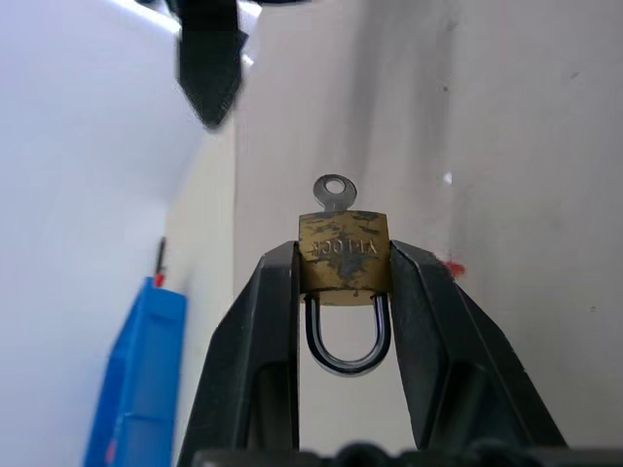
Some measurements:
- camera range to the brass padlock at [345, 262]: 4 inches
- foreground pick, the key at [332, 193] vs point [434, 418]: point [434, 418]
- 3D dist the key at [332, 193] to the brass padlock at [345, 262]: 1 inch
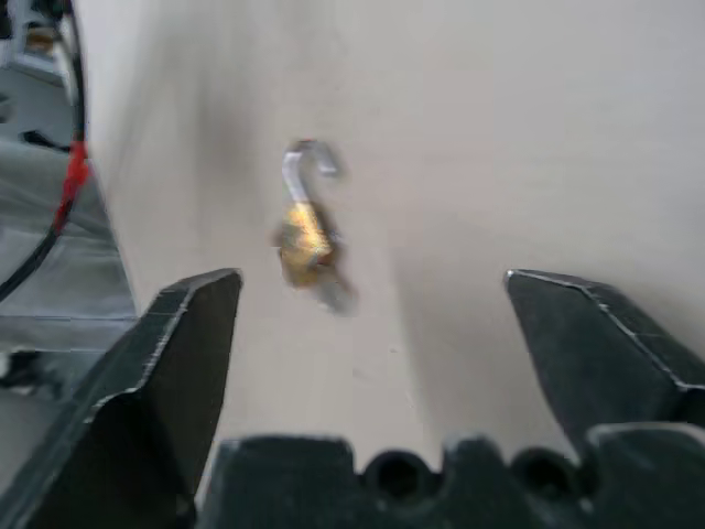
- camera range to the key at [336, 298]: 6 inches
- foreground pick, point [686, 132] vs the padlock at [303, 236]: point [686, 132]
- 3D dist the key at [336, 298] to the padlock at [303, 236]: 1 inch
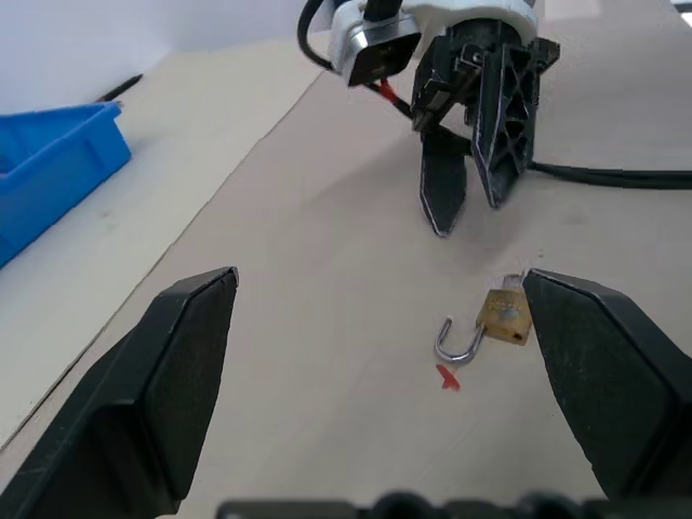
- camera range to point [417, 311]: 9 inches
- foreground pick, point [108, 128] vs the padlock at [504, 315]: the padlock at [504, 315]
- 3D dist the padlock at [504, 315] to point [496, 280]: 1 inch
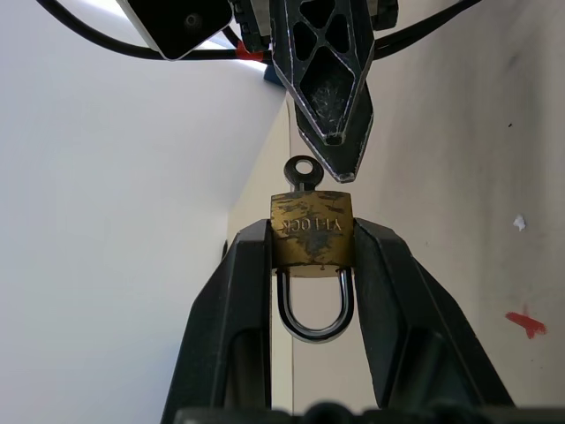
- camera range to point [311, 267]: 4 inches
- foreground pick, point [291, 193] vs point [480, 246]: point [291, 193]
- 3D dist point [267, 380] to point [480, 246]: 6 inches
